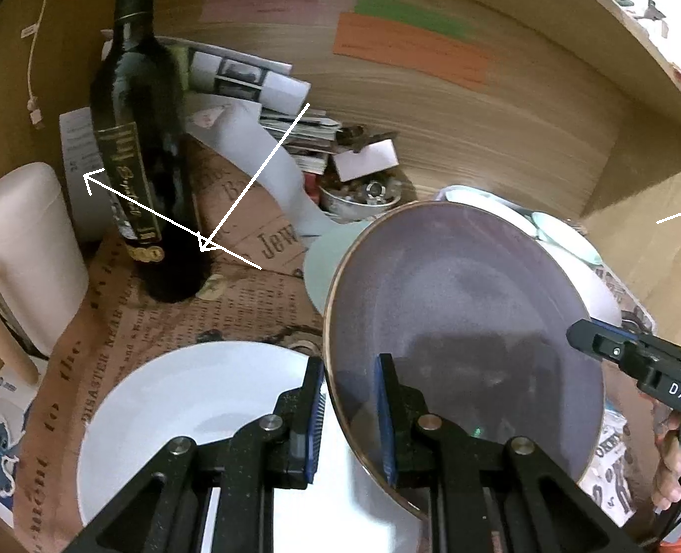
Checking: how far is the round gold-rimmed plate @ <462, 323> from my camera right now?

I'd say 17.0 cm.

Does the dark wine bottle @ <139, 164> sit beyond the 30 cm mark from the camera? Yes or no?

No

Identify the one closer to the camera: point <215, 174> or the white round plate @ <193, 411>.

The white round plate @ <193, 411> is closest.

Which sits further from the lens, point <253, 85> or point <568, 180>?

The farther one is point <568, 180>.

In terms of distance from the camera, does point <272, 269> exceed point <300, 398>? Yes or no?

Yes

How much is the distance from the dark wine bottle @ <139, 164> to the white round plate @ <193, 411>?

Somewhere around 16.5 cm.

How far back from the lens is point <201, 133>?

About 20.5 cm from the camera.

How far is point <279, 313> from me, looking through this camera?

That's 25.1 cm.

